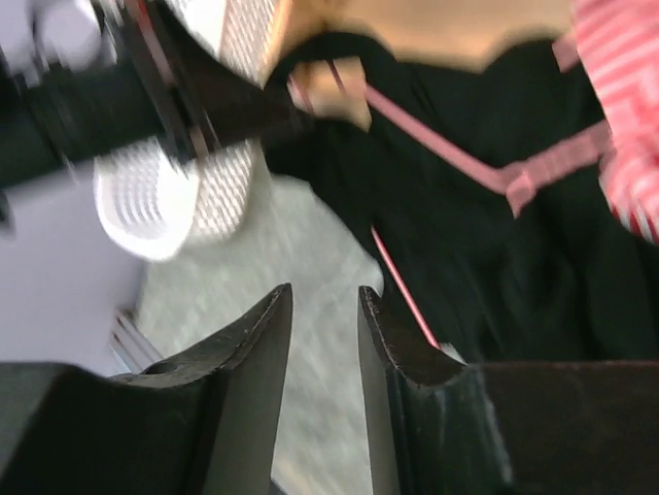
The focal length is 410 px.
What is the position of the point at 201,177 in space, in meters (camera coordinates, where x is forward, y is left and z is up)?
(0.394, 0.133, 0.066)

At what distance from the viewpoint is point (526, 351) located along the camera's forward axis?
0.808 ft

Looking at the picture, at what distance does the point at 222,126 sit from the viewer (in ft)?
0.83

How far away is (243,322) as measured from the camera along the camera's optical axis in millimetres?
106

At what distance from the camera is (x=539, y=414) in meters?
0.03

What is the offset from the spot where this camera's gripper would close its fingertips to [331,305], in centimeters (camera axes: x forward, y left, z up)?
(23.8, 0.1, -3.9)

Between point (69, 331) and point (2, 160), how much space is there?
52.8 centimetres

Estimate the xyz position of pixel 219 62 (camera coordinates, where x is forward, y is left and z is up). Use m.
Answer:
(0.254, 0.074, 0.115)

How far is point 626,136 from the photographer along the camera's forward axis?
16.5 cm

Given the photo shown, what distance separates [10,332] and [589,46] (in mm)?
729

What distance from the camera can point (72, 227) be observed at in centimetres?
57.8

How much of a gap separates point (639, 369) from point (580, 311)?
0.735ft

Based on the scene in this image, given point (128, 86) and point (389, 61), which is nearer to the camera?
point (128, 86)

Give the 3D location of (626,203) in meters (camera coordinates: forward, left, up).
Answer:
(0.164, -0.118, 0.017)

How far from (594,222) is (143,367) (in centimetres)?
61.9

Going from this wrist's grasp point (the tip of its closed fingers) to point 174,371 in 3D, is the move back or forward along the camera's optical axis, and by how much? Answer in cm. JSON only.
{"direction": "back", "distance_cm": 7.8}

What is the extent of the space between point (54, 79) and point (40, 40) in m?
0.38

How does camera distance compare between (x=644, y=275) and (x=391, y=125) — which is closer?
(x=644, y=275)

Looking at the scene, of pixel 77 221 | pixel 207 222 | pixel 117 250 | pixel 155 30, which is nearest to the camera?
pixel 155 30

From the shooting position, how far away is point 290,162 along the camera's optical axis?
12.52 inches

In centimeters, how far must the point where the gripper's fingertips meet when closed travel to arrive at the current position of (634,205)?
12.9

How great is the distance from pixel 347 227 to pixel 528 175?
15.0cm

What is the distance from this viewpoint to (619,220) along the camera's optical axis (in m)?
0.19

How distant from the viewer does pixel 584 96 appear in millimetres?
203

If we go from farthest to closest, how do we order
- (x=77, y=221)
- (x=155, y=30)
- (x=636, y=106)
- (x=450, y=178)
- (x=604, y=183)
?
(x=77, y=221), (x=450, y=178), (x=155, y=30), (x=604, y=183), (x=636, y=106)

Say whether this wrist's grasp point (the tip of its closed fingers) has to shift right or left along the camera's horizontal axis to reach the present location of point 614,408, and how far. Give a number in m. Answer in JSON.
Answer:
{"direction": "right", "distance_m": 0.027}
